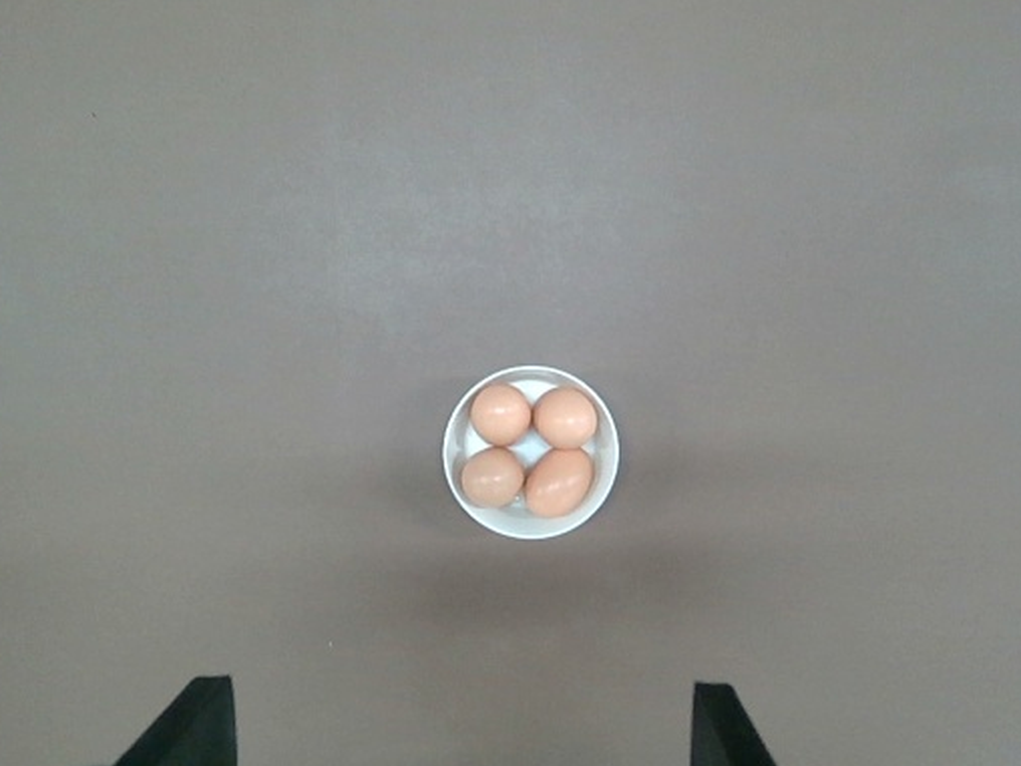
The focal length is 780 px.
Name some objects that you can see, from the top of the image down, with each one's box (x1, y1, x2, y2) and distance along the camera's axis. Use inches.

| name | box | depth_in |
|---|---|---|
| white bowl | [442, 366, 619, 539] | 21.7 |
| brown egg | [470, 382, 531, 446] | 20.5 |
| brown egg | [533, 386, 597, 448] | 20.7 |
| brown egg | [460, 446, 525, 507] | 20.8 |
| brown egg | [525, 448, 593, 519] | 21.0 |

